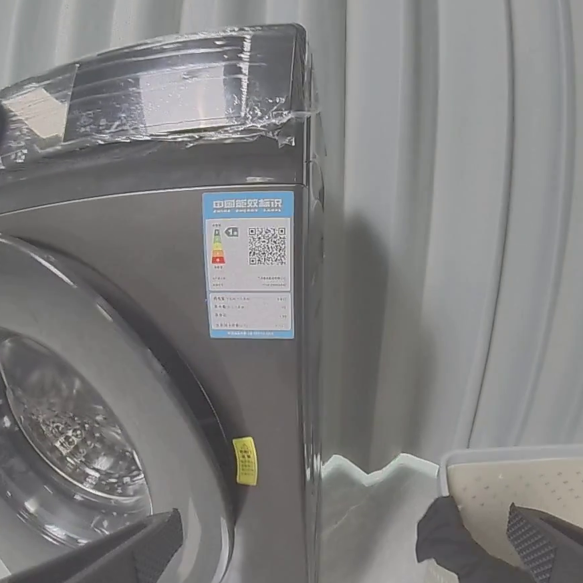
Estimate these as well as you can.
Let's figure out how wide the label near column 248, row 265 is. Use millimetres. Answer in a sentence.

To grasp the label near column 248, row 265, the gripper must open about 67 mm.

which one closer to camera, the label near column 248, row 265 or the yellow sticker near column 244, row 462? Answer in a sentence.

Of the two, the label near column 248, row 265 and the yellow sticker near column 244, row 462, the one nearest the camera is the label.

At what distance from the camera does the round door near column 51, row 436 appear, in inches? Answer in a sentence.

The distance between the lens and the round door near column 51, row 436 is 16.0 in.

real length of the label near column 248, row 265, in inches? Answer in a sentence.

From one end to the other, the label near column 248, row 265 is roughly 4.3 in.

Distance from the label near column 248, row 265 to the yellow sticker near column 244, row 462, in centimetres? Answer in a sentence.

The 3D distance between the yellow sticker near column 244, row 462 and the label near column 248, row 265 comes to 17.9 cm.

